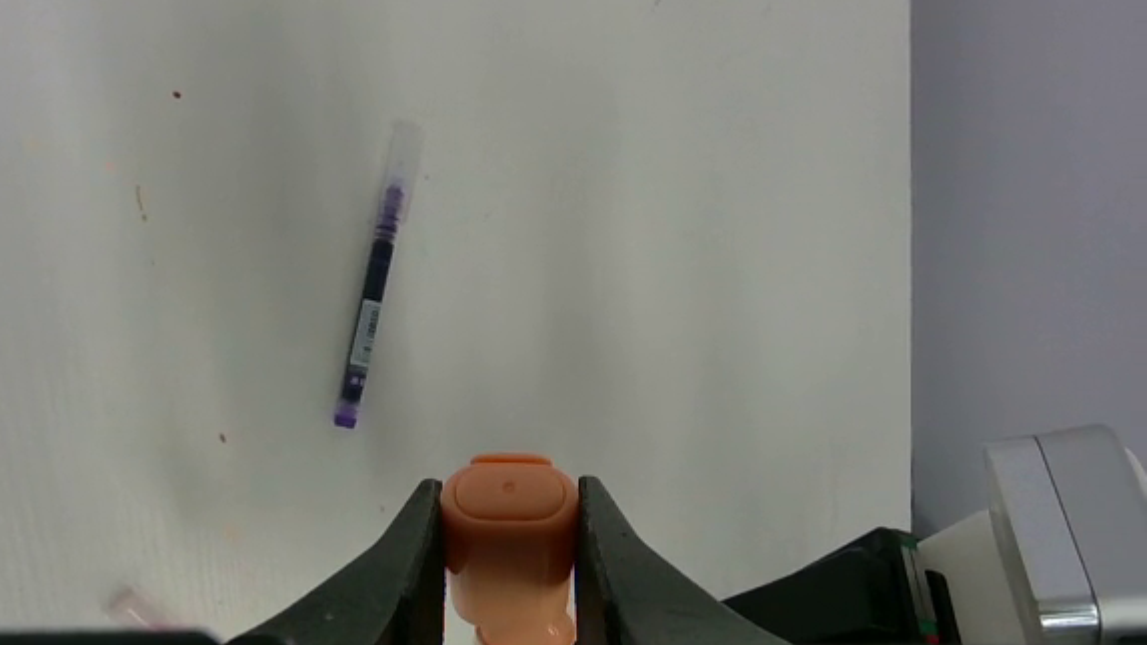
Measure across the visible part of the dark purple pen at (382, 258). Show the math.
Actual span ≈ 14.4 cm
Edge pixels: (347, 428), (411, 124)
Span in pixels = √((411 − 347)² + (428 − 124)²) = 311 px
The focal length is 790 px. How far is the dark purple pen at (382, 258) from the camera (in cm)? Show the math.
Depth = focal length × actual span ÷ span in pixels = 790 × 14.4 ÷ 311 = 36.6 cm
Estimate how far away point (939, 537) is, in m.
0.200
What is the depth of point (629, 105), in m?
0.445
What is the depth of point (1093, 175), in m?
0.585
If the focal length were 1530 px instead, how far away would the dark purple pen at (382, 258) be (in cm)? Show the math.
Depth = focal length × actual span ÷ span in pixels = 1530 × 14.4 ÷ 311 = 70.8 cm
